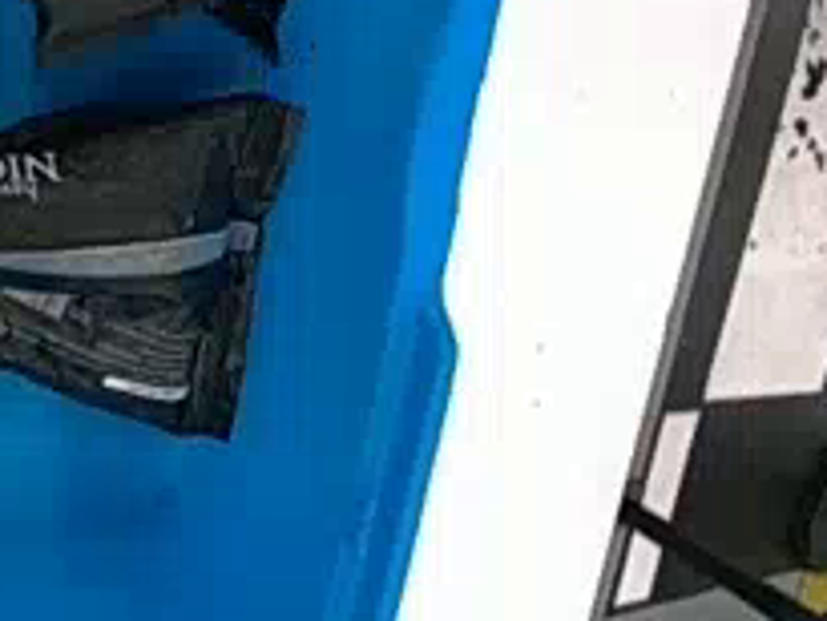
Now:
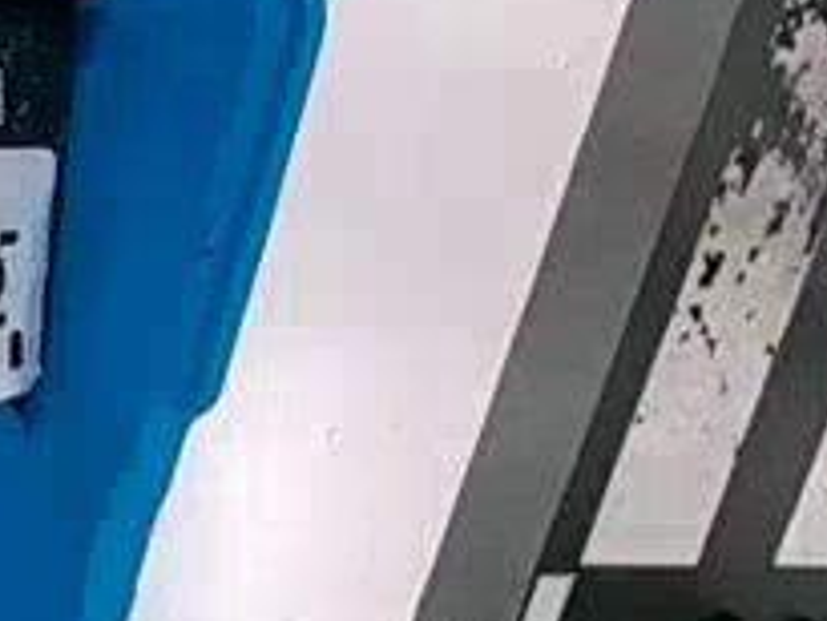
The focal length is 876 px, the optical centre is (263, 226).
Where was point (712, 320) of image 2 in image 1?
[819, 134]
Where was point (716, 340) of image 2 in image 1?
[824, 155]
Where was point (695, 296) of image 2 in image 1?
[800, 110]
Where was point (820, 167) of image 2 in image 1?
out of view
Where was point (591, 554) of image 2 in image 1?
[714, 388]
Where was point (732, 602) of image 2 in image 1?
out of view
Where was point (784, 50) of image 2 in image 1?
out of view
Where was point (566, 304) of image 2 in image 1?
hidden
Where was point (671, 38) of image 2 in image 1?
out of view
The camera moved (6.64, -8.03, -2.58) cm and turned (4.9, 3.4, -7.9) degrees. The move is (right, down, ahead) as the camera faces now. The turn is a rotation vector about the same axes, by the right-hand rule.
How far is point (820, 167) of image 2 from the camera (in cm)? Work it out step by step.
Same point in image 1: out of view, so can't triangulate
Estimated depth ≈ 178.0 cm
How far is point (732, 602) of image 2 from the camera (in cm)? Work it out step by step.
Same point in image 1: out of view, so can't triangulate
Estimated depth ≈ 203.7 cm
